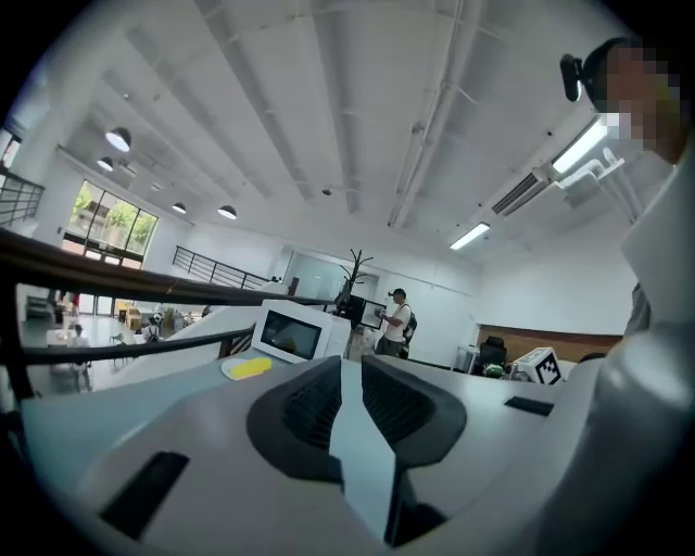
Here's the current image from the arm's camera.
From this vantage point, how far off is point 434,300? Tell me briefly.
Point 434,300 lies at roughly 411 centimeters from the camera.

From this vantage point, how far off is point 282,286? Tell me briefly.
Point 282,286 lies at roughly 401 centimeters from the camera.

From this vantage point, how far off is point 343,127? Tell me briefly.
Point 343,127 lies at roughly 208 centimeters from the camera.

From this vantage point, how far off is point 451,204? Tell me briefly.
Point 451,204 lies at roughly 287 centimeters from the camera.

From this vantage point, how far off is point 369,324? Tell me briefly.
Point 369,324 lies at roughly 301 centimeters from the camera.

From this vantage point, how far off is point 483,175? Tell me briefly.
Point 483,175 lies at roughly 190 centimeters from the camera.

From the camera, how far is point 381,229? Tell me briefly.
From where the picture was taken, point 381,229 is about 455 centimeters away.

